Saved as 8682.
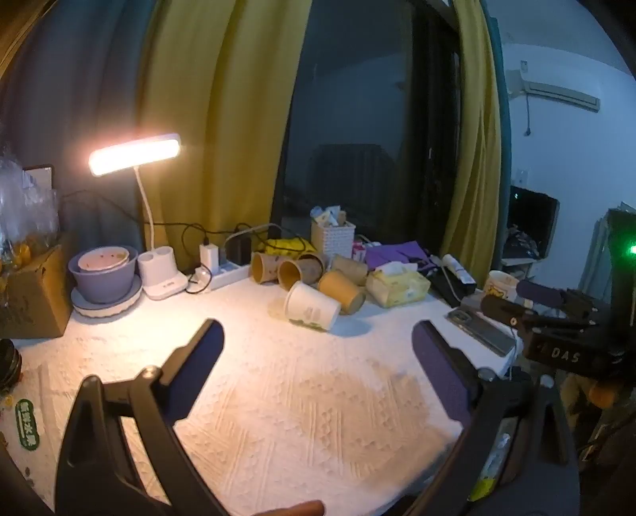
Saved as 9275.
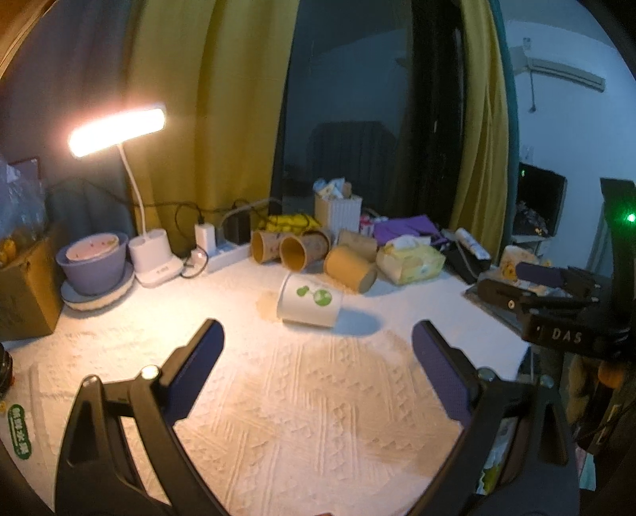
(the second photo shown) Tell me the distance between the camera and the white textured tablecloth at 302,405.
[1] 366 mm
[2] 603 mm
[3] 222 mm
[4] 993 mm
3

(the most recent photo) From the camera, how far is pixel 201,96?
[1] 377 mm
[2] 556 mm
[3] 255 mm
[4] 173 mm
1

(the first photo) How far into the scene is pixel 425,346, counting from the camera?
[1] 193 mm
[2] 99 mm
2

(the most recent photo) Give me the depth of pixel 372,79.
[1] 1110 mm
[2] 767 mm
2

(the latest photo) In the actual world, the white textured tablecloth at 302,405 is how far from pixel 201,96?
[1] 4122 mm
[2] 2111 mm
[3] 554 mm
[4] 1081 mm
3

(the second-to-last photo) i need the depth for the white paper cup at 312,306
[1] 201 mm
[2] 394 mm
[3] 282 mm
2

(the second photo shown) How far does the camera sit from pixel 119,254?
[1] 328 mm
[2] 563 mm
1

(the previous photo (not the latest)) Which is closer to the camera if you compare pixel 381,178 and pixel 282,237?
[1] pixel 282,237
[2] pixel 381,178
1

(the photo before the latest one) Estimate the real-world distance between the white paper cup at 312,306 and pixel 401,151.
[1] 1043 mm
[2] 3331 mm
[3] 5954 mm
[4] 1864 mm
1

